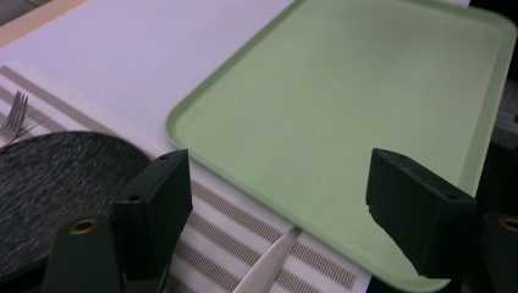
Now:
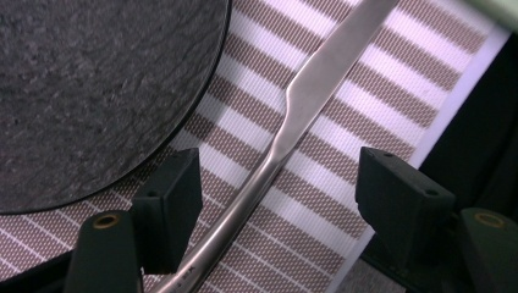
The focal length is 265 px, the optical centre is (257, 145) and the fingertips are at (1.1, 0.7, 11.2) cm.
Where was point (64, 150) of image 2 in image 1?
out of view
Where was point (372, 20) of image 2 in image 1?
[275, 263]
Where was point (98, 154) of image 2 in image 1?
out of view
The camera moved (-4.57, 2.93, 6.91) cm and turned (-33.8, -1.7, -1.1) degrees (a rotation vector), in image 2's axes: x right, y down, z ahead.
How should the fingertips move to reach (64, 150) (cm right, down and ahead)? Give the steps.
Same point in image 1: out of view, so can't triangulate
Estimated depth ≈ 13.4 cm
Right of the camera ≈ -9.9 cm
Down from the camera ≈ 0.2 cm
Offset = (right, down, depth) - fingertips = (-9.9, 0.2, 13.4) - (1.1, 0.7, 11.2) = (-11.0, -0.5, 2.2) cm
Would the fingertips close on that exact spot? no
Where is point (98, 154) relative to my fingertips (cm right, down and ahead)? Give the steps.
Same point in image 1: out of view, so can't triangulate
Estimated depth ≈ 13.1 cm
Right of the camera = (x - centre x) × depth / focal length = (98 - 257) × 13.1 / 265 = -7.9 cm
Down from the camera = (y - centre y) × depth / focal length = (154 - 145) × 13.1 / 265 = 0.4 cm
Offset = (right, down, depth) - fingertips = (-7.9, 0.4, 13.1) - (1.1, 0.7, 11.2) = (-9.0, -0.3, 1.9) cm
Would the fingertips close on that exact spot? no
